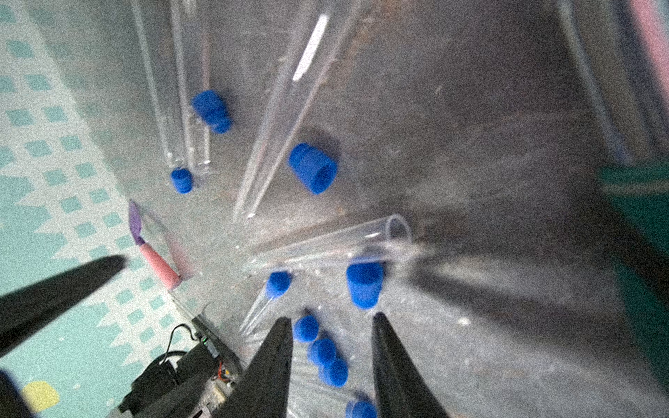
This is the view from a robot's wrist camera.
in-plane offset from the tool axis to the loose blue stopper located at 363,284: right 1.4 cm; up 1.2 cm
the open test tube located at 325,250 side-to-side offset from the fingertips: left 0.3 cm
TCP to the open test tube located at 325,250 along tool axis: 4.5 cm
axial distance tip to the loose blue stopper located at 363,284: 1.4 cm
